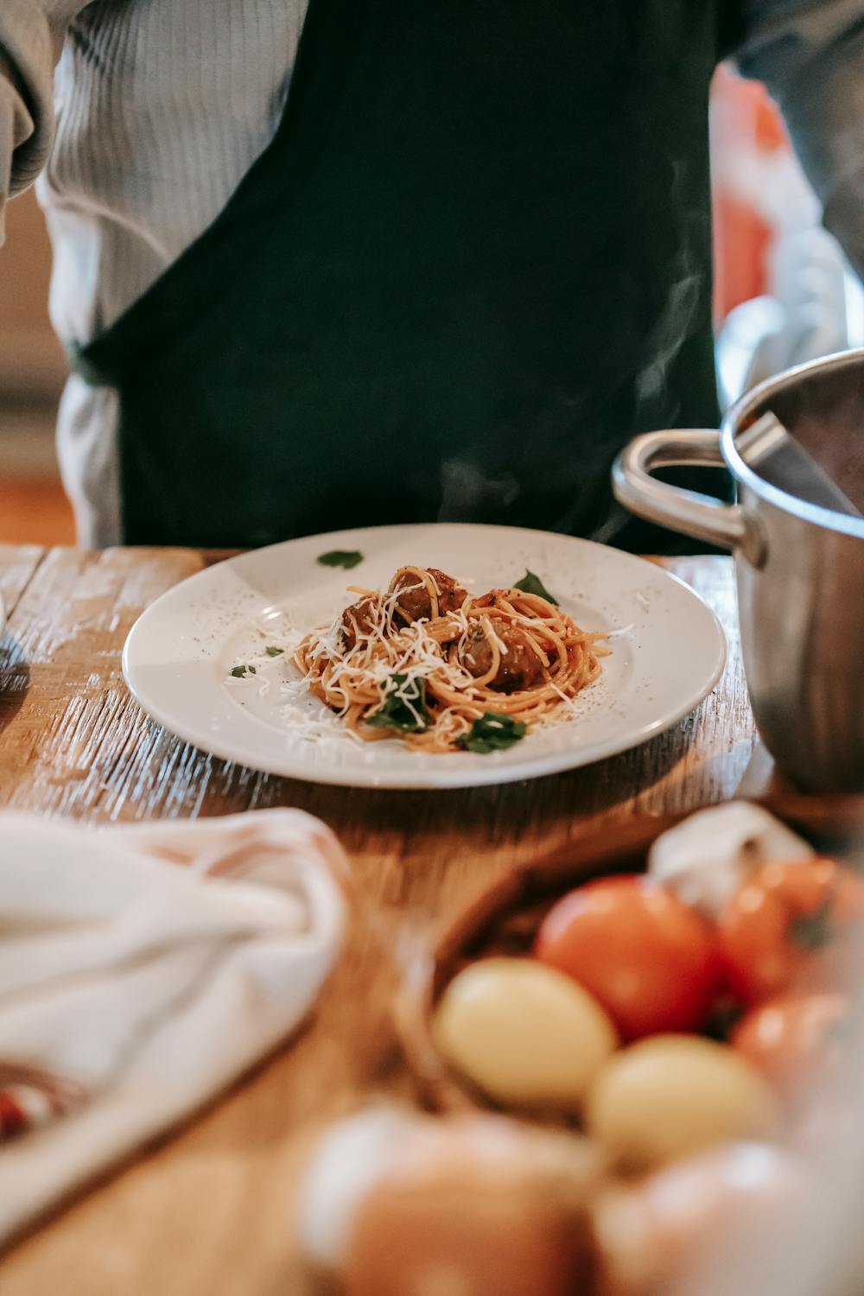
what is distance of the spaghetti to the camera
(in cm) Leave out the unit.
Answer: 91
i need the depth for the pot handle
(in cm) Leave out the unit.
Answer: 77
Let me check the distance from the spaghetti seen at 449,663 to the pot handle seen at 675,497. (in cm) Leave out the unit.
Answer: 18
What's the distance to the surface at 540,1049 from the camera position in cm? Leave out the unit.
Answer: 63
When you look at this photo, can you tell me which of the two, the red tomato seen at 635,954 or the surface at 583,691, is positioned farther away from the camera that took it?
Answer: surface at 583,691
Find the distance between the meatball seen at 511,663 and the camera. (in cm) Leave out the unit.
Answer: 90
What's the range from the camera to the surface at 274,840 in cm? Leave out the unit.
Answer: 71
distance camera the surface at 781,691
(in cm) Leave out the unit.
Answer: 78
